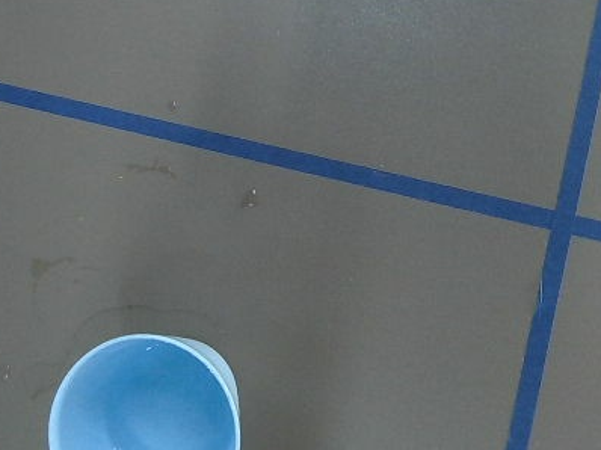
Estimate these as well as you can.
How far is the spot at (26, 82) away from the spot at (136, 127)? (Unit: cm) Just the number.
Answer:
6.8
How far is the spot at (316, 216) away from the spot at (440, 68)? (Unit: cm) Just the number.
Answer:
10.0
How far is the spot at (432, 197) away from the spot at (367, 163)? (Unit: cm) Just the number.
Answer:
3.6
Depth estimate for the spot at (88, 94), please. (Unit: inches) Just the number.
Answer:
14.4
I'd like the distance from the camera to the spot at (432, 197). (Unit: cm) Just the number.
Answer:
35.9
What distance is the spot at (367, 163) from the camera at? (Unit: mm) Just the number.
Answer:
361
